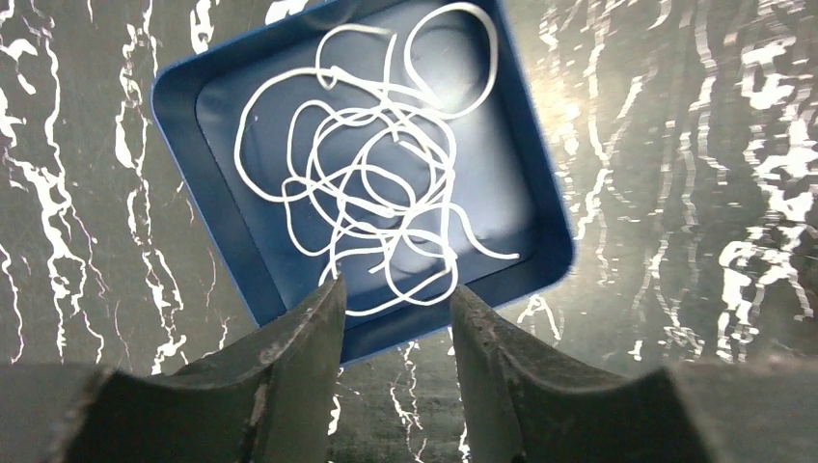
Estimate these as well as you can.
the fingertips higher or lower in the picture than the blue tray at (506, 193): lower
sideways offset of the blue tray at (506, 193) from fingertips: right: 0.073 metres
